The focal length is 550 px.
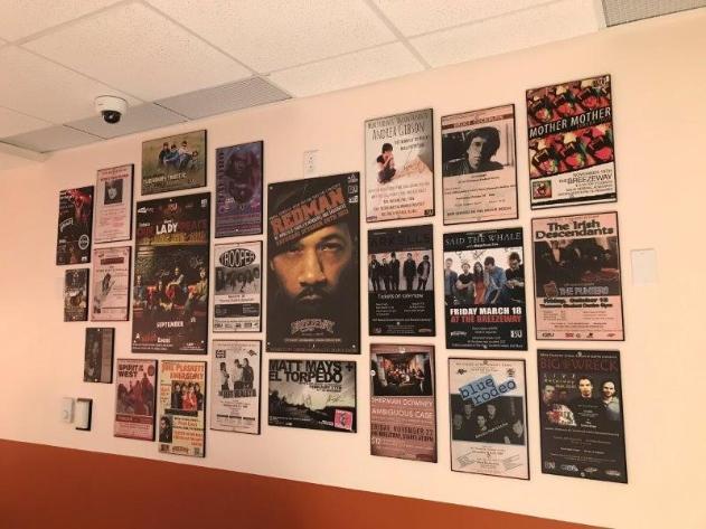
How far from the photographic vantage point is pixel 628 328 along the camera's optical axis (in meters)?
2.03

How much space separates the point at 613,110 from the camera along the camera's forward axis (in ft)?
6.98

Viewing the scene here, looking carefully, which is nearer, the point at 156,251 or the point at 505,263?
the point at 505,263

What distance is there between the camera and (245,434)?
276 cm

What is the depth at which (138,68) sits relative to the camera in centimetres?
243

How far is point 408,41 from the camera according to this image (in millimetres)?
2223

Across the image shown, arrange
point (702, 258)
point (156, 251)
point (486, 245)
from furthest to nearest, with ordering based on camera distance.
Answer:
point (156, 251) → point (486, 245) → point (702, 258)

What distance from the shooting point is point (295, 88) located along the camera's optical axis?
267cm

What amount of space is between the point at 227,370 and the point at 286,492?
0.67 m

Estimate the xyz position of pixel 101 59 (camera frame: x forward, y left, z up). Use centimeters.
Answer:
(234, 108, 87)

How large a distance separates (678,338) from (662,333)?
0.16 feet

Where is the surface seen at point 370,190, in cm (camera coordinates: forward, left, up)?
(257, -8, 35)

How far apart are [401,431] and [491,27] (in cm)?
169

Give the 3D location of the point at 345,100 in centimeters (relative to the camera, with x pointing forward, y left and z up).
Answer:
(268, 4, 80)

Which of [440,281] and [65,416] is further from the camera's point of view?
[65,416]

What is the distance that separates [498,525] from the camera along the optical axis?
2139 millimetres

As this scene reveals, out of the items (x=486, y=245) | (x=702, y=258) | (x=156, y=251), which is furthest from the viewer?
(x=156, y=251)

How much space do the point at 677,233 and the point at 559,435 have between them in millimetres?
866

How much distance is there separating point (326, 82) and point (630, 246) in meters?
1.51

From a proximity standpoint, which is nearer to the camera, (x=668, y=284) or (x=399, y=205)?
(x=668, y=284)

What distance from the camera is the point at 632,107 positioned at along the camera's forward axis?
2.10 meters

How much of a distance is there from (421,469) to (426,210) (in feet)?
3.66

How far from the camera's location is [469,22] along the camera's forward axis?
208cm
